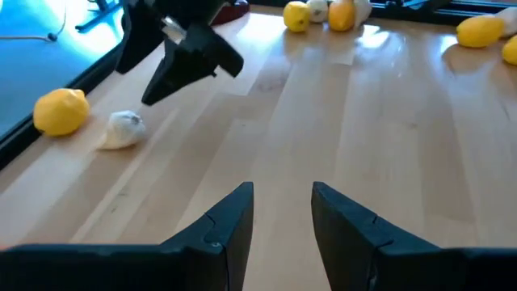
The Euclidean distance from the gripper fingertips to the lemon seen at (x=61, y=108) is 34 centimeters.
